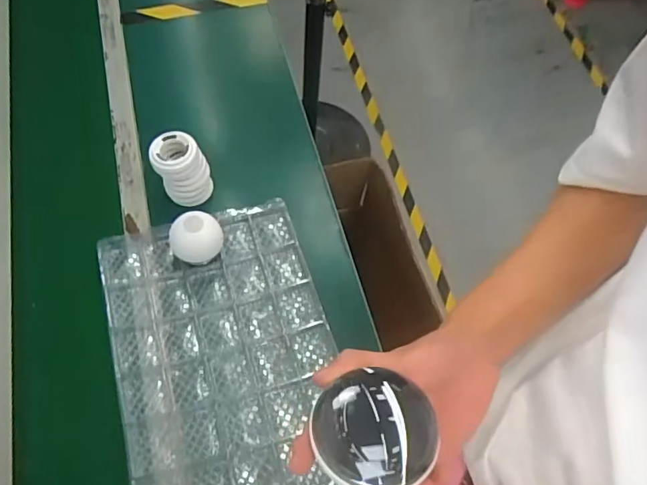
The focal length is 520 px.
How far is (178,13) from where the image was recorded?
1.117 m

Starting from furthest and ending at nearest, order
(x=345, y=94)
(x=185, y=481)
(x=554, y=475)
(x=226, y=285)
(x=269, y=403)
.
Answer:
1. (x=345, y=94)
2. (x=226, y=285)
3. (x=269, y=403)
4. (x=185, y=481)
5. (x=554, y=475)

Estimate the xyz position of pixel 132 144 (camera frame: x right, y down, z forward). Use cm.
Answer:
(-34.7, -17.4, 92.8)

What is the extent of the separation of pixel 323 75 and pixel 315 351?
1.604 metres

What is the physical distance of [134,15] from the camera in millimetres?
1095

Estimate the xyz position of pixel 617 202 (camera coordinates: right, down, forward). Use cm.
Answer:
(22.7, -2.9, 43.8)

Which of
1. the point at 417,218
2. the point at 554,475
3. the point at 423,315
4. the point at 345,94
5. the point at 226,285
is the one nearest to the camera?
the point at 554,475

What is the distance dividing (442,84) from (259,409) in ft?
6.134

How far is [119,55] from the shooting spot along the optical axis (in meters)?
1.025

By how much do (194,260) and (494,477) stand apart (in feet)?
1.647

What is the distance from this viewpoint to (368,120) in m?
2.086

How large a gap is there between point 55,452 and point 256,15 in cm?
98.9

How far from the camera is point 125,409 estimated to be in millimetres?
670

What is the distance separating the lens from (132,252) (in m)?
0.810

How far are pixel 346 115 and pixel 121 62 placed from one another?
44.77 inches

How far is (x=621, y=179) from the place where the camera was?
40.1cm

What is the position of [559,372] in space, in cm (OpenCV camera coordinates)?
(18.0, 10.2, 41.6)

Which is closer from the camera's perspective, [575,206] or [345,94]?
[575,206]

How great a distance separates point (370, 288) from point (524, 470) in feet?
3.649

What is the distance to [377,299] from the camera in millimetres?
1527

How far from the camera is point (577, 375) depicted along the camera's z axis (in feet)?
1.304

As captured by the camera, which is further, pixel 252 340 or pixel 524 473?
pixel 252 340
